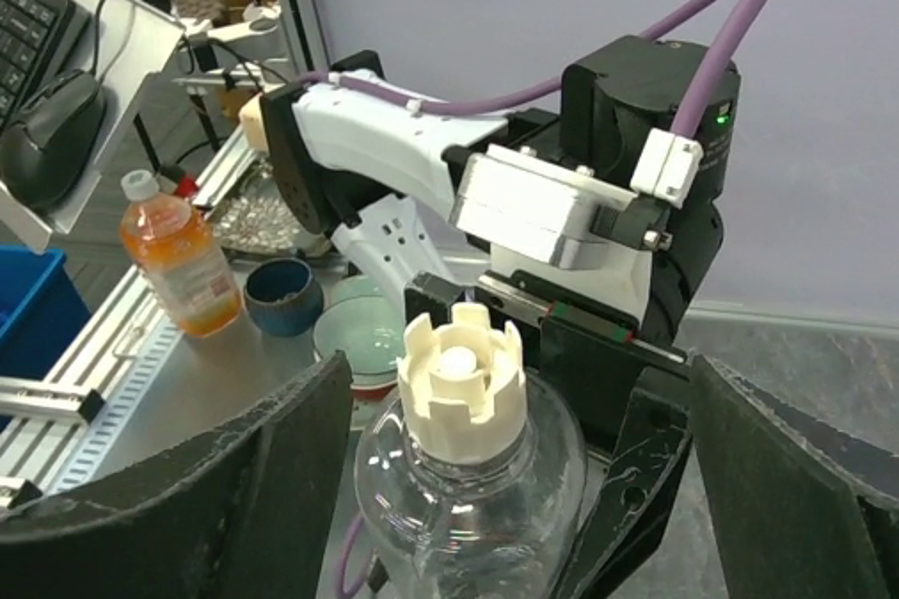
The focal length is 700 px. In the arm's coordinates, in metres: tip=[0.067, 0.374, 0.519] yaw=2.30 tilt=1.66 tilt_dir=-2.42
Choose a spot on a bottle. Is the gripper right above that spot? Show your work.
Bottle: at (471, 463)
Where the gripper would land: (523, 464)
Offset right in the image ~ -0.013 m
Offset up in the image ~ -0.002 m
Image right, in the arm's axes = (cos(yaw), sin(yaw)) = (cos(2.30), sin(2.30)) = (-0.666, 0.746)
Image up, in the arm's axes = (-sin(yaw), cos(yaw)) = (-0.746, -0.666)
Move = offset right * image right + offset up * image up = -0.013 * (-0.666, 0.746) + (-0.002) * (-0.746, -0.666) = (0.010, -0.008) m
Goal = tip + move = (0.067, 0.374) + (0.010, -0.008) = (0.077, 0.366) m
Distance to move = sqrt(0.010**2 + (-0.008)**2) = 0.013 m
Lined up (within 0.02 m)? 0.013 < 0.02, so yes
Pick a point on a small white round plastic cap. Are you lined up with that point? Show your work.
Small white round plastic cap: at (464, 367)
Where the gripper would land: (523, 464)
Offset right in the image ~ -0.014 m
Offset up in the image ~ 0.011 m
Image right, in the arm's axes = (cos(yaw), sin(yaw)) = (cos(2.30), sin(2.30)) = (-0.666, 0.746)
Image up, in the arm's axes = (-sin(yaw), cos(yaw)) = (-0.746, -0.666)
Move = offset right * image right + offset up * image up = -0.014 * (-0.666, 0.746) + 0.011 * (-0.746, -0.666) = (0.001, -0.018) m
Goal = tip + move = (0.067, 0.374) + (0.001, -0.018) = (0.068, 0.356) m
Distance to move = sqrt(0.001**2 + (-0.018)**2) = 0.018 m
Lined up (within 0.02 m)? 0.018 < 0.02, so yes
